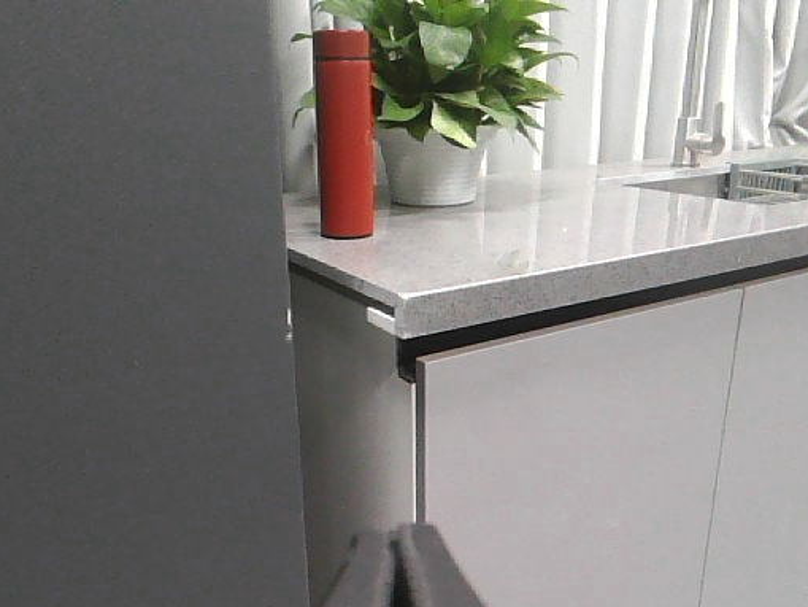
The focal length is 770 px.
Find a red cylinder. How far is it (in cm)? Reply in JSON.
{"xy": [338, 48], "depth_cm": 88.8}
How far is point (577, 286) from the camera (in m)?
0.826
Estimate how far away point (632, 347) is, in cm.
93.8
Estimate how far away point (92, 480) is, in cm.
52.3
